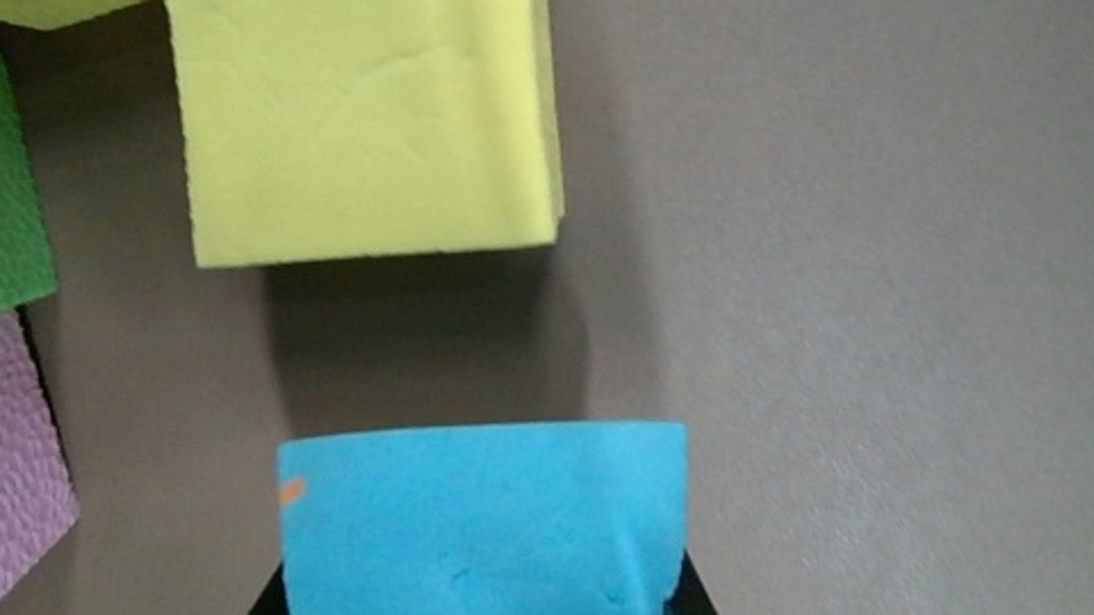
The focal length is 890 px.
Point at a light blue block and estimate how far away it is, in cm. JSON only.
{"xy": [482, 572], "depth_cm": 12.7}
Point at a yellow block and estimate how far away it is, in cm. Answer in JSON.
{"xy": [365, 71], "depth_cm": 14.6}
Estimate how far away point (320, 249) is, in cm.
14.9
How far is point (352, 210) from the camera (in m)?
0.148
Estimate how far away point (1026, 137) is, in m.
0.202
